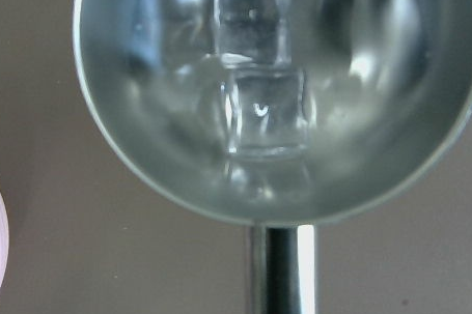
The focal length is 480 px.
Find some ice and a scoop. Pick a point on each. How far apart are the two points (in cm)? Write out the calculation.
Ice: at (265, 116), depth ≈ 10.4 cm
Scoop: at (280, 10), depth ≈ 11.1 cm
Difference across the image ≈ 2.5 cm
Depth difference = 11.1 − 10.4 = 0.7 cm
Distance = √(difference across the image² + depth difference²) = √(2.5² + 0.7²) = 2.6 cm
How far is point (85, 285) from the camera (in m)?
0.377
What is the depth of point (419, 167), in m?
0.105
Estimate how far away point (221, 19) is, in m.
0.109
